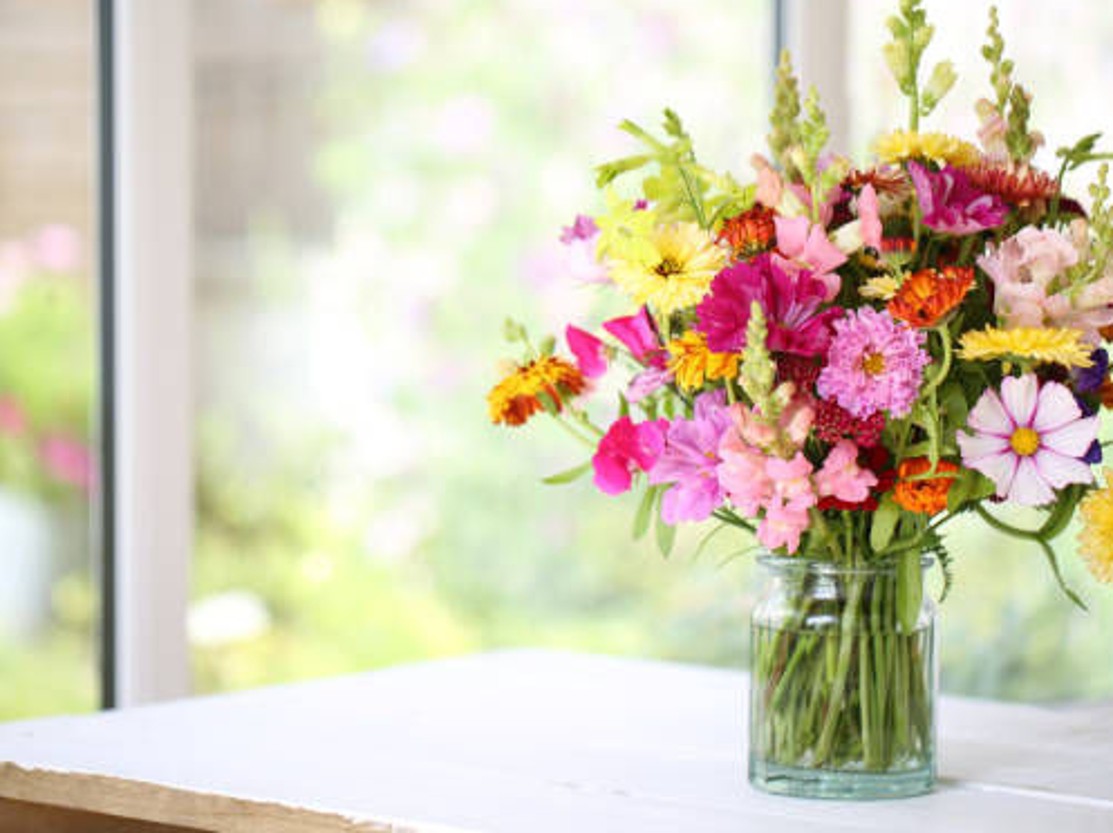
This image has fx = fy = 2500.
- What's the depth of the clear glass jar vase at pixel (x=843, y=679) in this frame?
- 131.7 centimeters from the camera.
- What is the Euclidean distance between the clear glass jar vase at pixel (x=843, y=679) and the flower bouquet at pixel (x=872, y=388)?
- They're about 16.7 centimeters apart.
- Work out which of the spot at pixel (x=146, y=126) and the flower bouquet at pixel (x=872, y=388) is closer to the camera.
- The flower bouquet at pixel (x=872, y=388) sits closer.
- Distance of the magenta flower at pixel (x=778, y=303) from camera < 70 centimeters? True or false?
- False
